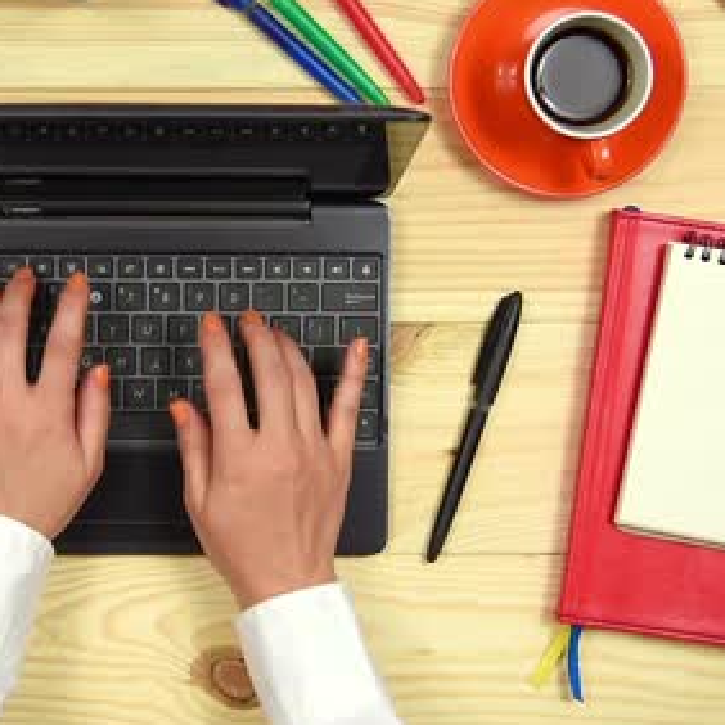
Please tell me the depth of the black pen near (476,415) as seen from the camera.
36.2 in
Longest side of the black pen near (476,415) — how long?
5.7 in
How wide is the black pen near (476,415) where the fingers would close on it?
0.4 in
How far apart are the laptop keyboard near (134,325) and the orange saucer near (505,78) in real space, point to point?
8.9 in
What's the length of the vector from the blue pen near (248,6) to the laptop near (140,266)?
5.8 in
